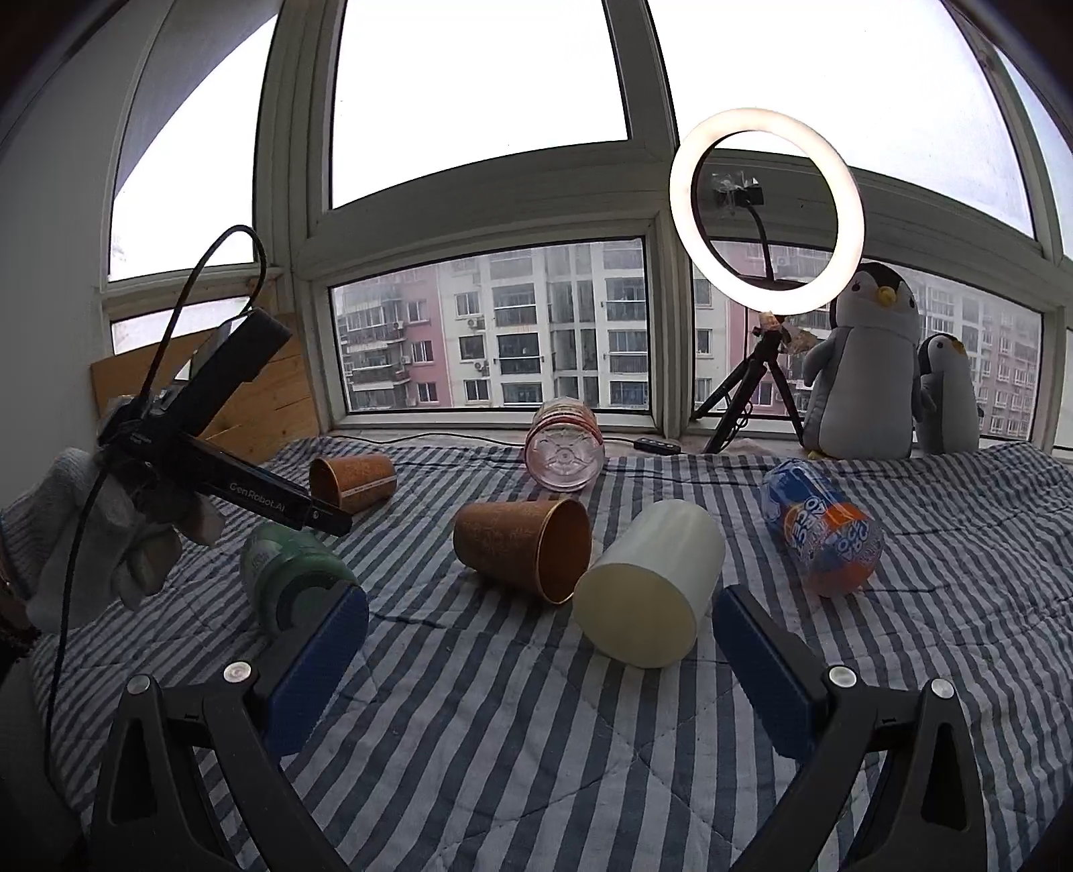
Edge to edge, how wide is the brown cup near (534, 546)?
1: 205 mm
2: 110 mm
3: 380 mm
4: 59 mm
4
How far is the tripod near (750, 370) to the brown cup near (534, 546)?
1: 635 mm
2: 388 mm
2
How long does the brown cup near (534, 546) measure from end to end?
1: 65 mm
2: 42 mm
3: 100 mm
3
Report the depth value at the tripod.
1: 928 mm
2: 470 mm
2
